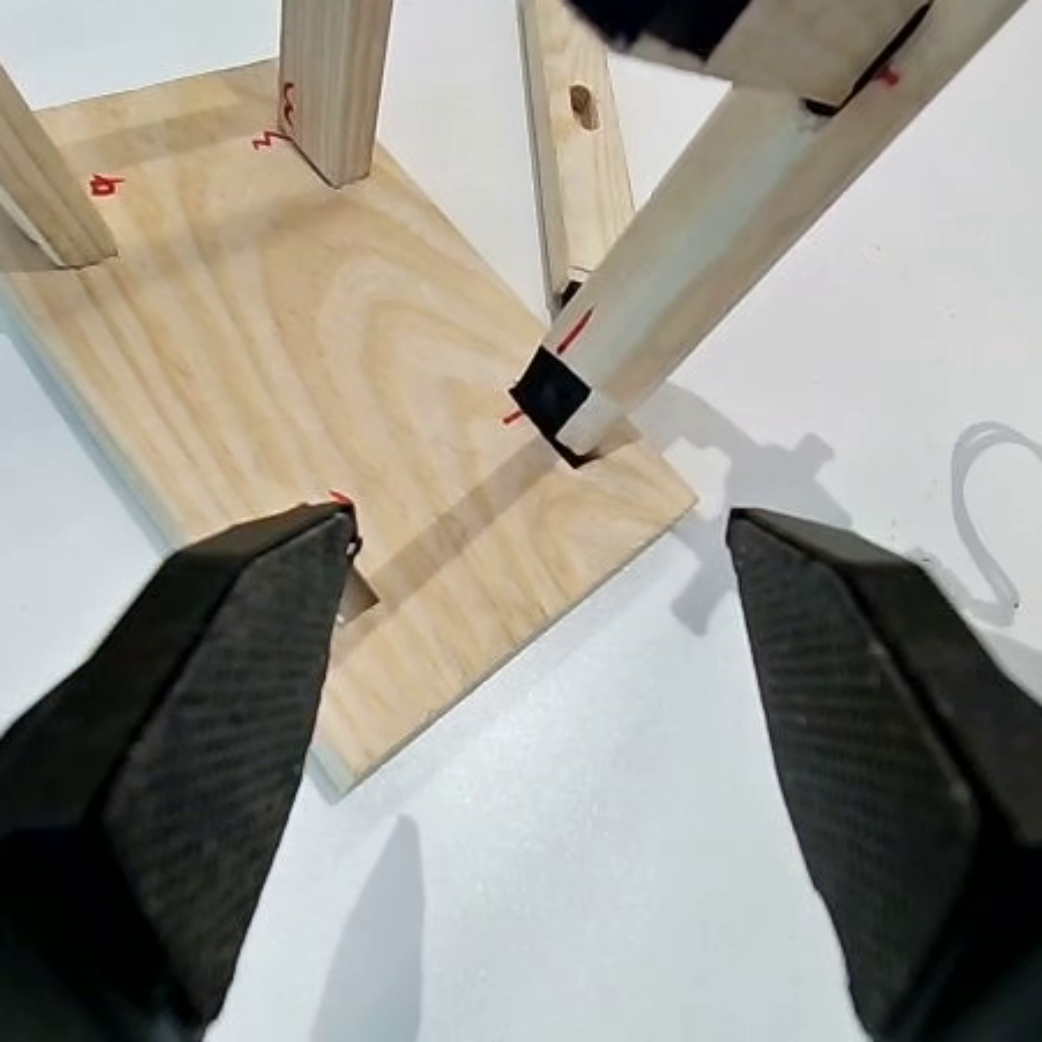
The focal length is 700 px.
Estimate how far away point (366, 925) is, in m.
0.177
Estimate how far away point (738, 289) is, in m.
0.183
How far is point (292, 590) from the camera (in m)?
0.081
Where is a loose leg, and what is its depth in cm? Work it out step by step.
Pixel: (571, 142)
Edge pixels: (531, 139), (621, 130)
Size in pixels = √((621 − 531)² + (139 − 130)²) = 90 px
True size ≈ 4.1 cm
Depth = focal length × true size / size in pixels = 700 × 4.1 / 90 = 31.9 cm
